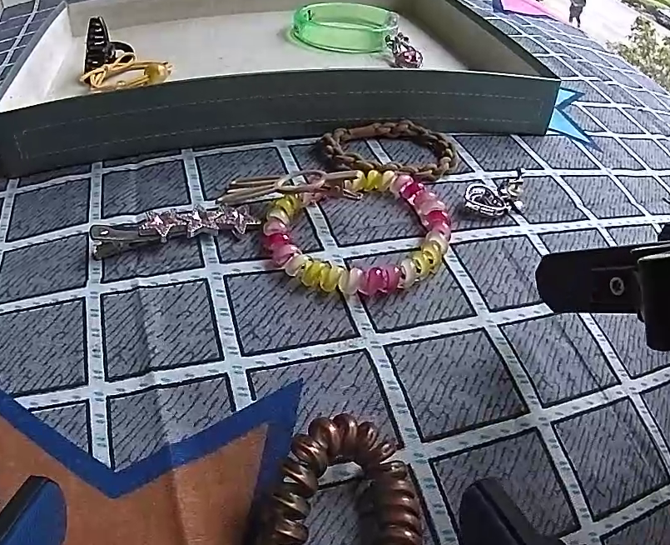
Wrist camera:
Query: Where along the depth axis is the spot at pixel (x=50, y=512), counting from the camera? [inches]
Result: That's 3.5in.
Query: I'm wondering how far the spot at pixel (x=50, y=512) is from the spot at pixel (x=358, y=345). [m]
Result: approx 0.101m
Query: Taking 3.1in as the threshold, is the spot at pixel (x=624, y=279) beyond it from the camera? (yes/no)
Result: Yes.
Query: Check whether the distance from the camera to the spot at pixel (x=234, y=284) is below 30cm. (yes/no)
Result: Yes.
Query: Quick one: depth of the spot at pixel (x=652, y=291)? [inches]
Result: Around 3.6in.
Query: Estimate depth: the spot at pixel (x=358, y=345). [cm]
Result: The camera is 15.9cm from the spot at pixel (x=358, y=345).
